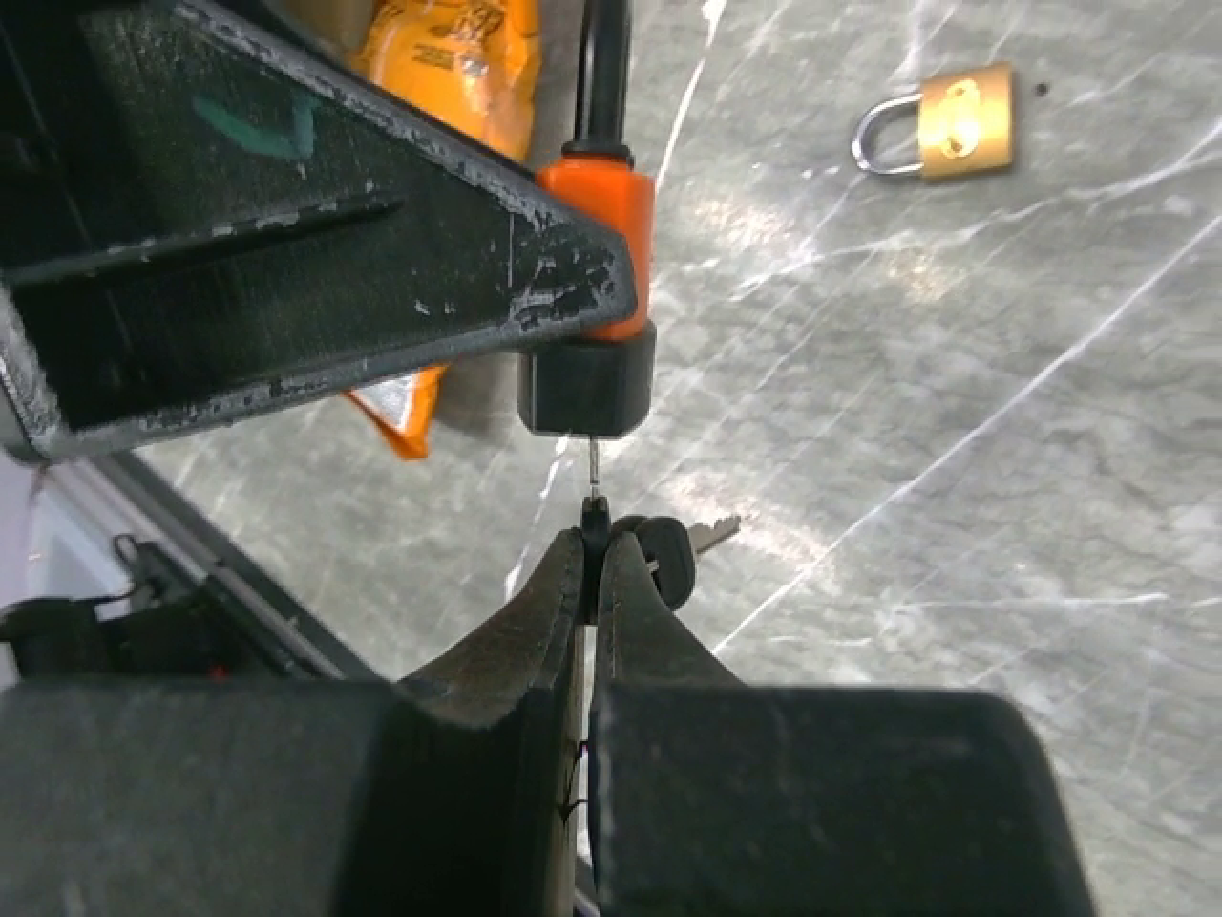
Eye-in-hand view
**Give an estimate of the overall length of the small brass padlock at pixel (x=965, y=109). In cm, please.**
6.0 centimeters

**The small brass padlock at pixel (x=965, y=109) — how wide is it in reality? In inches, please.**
1.5 inches

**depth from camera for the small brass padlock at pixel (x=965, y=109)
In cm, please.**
27.3 centimeters

